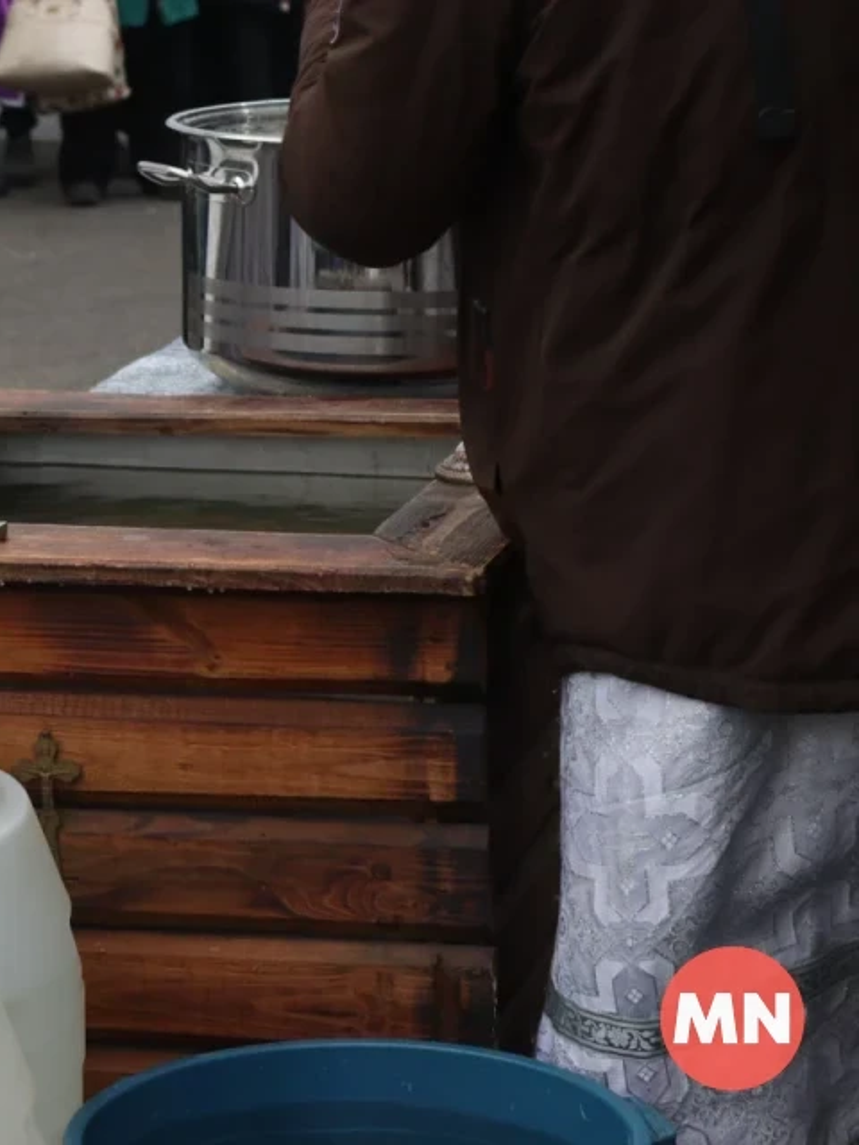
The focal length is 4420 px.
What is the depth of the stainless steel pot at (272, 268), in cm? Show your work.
Opposite edges: (168, 118), (452, 374)
Actual size: about 34.2 cm
Apparent size = sqrt((452 - 168)^2 + (374 - 118)^2) = 382 px
Distance = focal length * actual size / apparent size = 4420 * 34.2 / 382 = 395.7 cm
